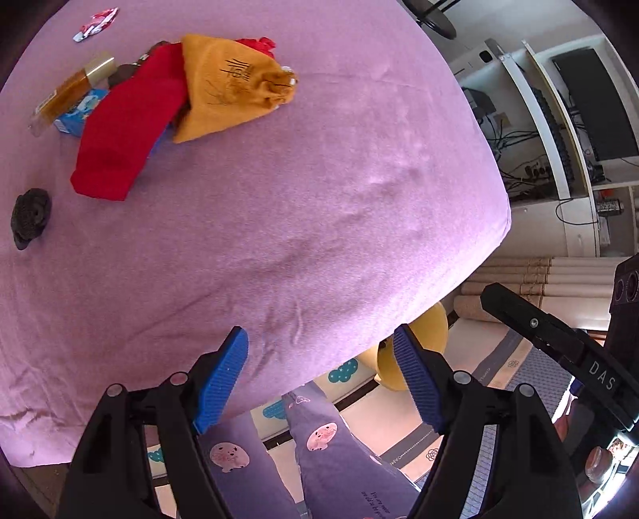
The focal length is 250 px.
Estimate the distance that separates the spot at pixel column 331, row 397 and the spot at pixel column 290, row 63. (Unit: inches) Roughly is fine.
38
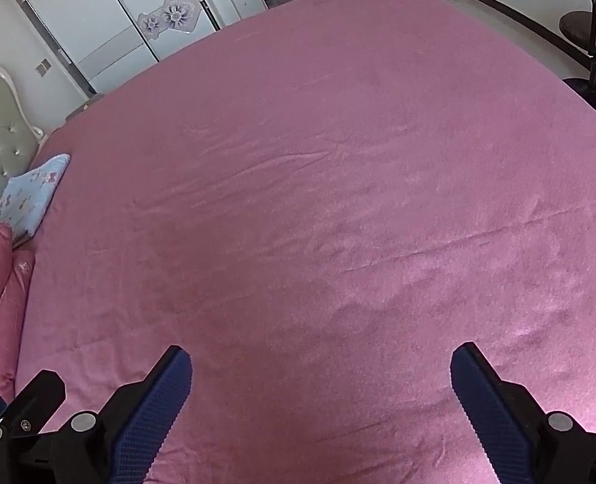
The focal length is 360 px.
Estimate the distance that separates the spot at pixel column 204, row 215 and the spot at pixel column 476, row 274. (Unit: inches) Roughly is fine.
22
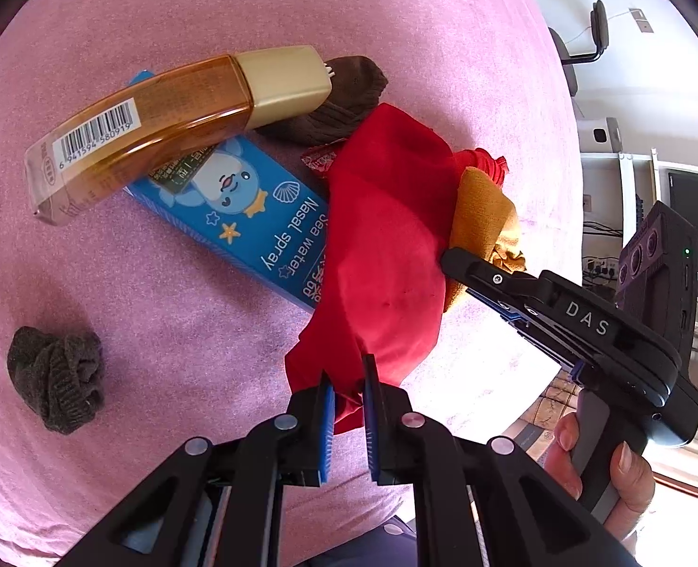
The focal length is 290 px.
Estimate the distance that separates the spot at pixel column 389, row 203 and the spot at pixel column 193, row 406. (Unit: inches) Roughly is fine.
6
